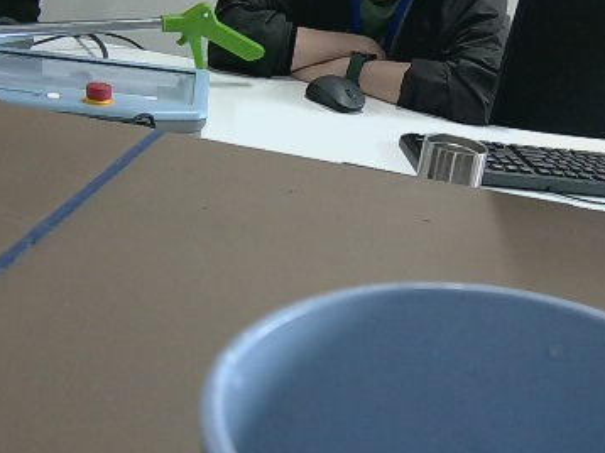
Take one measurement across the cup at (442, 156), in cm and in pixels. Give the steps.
Real size ≈ 5.7 cm
Endpoints: (420, 153), (483, 164)
Size in the image = √((483 − 420)² + (164 − 153)²) = 64 px
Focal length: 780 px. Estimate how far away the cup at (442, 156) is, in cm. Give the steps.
Distance from the camera = focal length × real size ÷ size in the image = 780 × 5.7 ÷ 64 = 69.5 cm
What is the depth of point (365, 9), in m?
1.314
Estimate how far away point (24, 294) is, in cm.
38.4
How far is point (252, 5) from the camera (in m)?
1.301
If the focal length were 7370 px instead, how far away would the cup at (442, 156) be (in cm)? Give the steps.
Distance from the camera = focal length × real size ÷ size in the image = 7370 × 5.7 ÷ 64 = 656.4 cm
